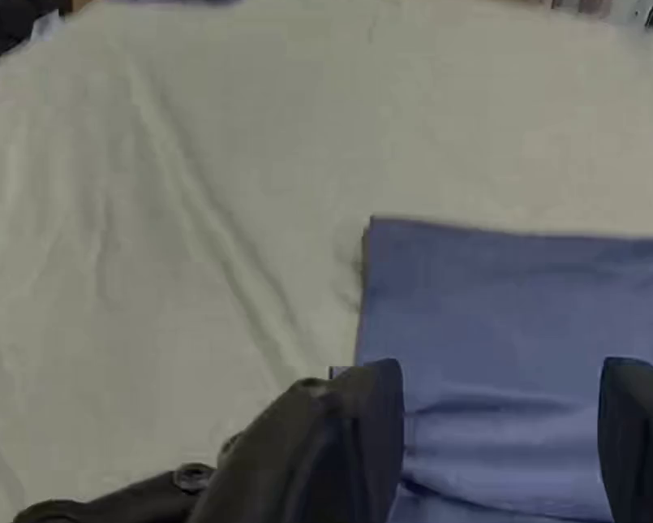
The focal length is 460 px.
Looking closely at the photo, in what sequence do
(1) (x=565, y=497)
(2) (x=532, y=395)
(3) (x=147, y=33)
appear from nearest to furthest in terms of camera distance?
(1) (x=565, y=497) → (2) (x=532, y=395) → (3) (x=147, y=33)

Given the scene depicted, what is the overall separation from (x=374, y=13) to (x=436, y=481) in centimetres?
65.2

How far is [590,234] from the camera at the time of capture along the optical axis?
318 mm

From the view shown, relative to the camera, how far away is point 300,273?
0.320 m

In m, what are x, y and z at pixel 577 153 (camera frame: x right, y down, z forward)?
(0.238, -0.101, 0.388)

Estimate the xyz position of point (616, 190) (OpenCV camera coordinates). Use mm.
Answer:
(254, -57, 349)

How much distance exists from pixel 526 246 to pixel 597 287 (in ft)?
0.193

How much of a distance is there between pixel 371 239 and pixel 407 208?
0.053 metres

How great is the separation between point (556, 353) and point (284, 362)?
161 millimetres

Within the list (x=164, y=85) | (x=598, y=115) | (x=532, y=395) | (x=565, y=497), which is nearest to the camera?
(x=565, y=497)

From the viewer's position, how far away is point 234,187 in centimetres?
38.0

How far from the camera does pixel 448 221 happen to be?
1.124 feet

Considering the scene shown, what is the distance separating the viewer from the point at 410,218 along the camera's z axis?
0.347m

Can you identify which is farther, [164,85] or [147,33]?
[147,33]

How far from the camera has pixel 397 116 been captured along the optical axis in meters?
0.442

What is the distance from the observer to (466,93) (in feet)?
1.535

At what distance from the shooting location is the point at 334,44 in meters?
0.565

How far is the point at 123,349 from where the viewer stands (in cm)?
28.9

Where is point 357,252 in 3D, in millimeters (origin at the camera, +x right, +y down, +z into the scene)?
(22, -6, 328)

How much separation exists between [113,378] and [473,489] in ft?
0.701

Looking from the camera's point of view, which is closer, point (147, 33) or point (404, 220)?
point (404, 220)

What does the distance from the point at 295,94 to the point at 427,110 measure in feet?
0.469

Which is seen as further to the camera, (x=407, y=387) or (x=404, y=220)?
(x=404, y=220)
